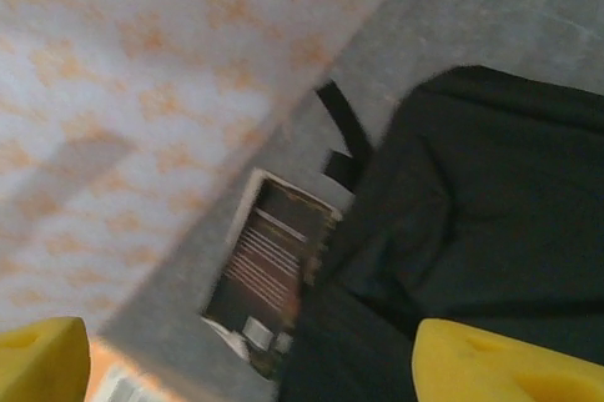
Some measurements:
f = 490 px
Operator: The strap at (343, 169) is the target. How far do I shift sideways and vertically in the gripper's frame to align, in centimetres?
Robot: right by 9.4 cm / down by 15.5 cm
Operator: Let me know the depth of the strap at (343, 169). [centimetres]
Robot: around 49.8 cm
